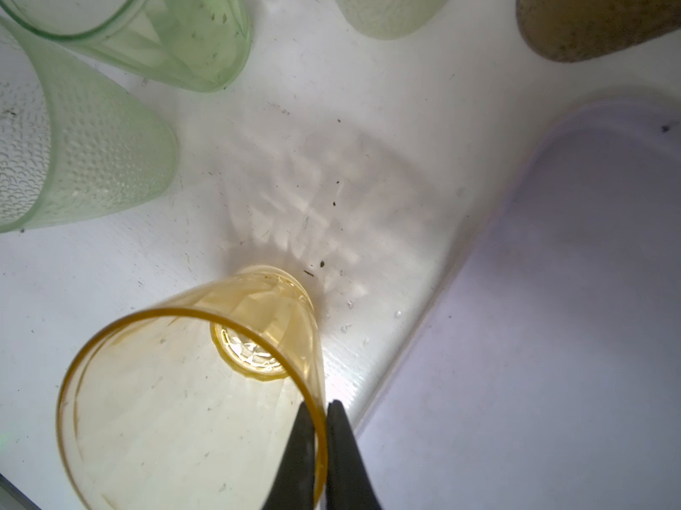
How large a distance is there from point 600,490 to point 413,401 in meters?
0.103

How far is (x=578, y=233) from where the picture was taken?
0.474 feet

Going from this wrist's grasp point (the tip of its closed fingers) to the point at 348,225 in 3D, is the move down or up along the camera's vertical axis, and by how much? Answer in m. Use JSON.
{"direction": "up", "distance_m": 0.064}

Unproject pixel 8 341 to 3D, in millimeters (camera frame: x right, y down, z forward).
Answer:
(-260, 63, 207)

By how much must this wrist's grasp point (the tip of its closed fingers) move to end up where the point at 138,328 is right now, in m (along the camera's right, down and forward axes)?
(-0.063, -0.025, 0.001)

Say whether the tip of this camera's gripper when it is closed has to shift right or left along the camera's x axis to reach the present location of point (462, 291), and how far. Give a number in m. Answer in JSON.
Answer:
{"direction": "right", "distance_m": 0.071}

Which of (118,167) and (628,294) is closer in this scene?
(118,167)

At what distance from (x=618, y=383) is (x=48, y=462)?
0.399 metres

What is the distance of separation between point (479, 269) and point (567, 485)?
0.122 metres

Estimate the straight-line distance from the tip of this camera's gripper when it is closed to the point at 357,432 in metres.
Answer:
0.099

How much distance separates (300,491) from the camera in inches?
2.39

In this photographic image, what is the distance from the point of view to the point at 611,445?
0.159 metres

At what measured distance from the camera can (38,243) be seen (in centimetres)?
18.8

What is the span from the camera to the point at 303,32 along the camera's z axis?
0.479ft

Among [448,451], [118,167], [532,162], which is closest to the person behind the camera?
[118,167]

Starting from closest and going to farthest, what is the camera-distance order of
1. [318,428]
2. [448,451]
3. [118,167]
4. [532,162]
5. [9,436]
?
[318,428] → [118,167] → [532,162] → [448,451] → [9,436]

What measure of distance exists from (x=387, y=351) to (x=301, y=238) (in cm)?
7.9

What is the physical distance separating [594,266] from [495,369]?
0.218ft

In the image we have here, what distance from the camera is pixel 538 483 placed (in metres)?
0.168

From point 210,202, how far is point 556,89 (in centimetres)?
18.5

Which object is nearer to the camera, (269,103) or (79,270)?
(269,103)

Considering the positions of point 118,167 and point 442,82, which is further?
point 442,82

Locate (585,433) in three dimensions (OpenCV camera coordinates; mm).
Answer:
(127, 87, 160)

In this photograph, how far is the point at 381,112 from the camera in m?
0.148

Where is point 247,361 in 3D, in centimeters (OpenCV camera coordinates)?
(-5.8, 6.2, 17.5)

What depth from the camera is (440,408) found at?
0.168m

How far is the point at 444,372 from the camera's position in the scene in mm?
164
